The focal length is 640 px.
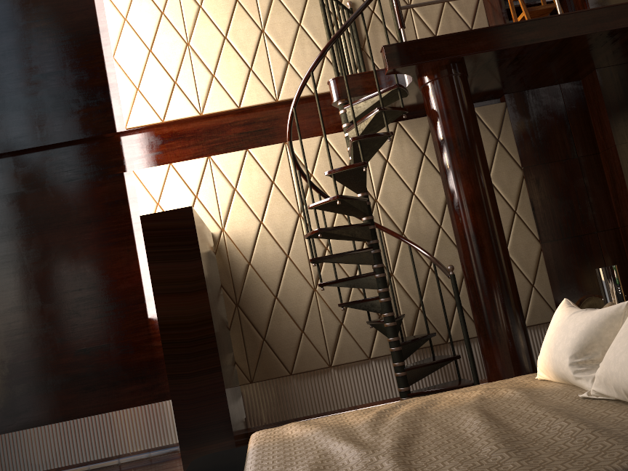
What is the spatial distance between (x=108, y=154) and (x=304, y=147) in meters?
1.55

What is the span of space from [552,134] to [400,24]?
1782 mm

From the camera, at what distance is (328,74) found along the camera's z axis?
202 inches

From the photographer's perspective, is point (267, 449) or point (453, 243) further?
point (453, 243)

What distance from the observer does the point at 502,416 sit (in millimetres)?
2087

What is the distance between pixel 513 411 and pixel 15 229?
406cm

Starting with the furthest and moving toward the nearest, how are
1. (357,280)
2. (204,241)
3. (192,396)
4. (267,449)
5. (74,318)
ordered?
(74,318) → (357,280) → (204,241) → (192,396) → (267,449)

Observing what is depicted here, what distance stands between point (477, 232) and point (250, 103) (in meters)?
2.07

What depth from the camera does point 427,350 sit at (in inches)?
194

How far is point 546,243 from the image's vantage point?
200 inches

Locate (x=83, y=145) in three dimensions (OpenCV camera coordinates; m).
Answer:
(-1.82, -0.72, 5.03)

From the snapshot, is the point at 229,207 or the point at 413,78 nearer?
the point at 413,78

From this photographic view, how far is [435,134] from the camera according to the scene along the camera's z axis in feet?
14.0

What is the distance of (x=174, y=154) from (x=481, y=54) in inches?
95.3

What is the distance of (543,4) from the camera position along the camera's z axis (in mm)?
4931

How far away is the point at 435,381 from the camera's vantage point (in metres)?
4.91

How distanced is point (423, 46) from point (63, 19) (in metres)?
2.91

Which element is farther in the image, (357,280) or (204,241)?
(357,280)

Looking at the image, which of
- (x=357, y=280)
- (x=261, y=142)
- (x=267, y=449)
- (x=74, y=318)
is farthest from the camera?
(x=261, y=142)

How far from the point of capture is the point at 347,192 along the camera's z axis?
5.03 m

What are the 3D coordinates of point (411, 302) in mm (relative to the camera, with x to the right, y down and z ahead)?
(745, 508, 4954)

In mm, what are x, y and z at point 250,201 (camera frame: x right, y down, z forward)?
(-492, -261, 4965)

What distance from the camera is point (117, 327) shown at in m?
4.81
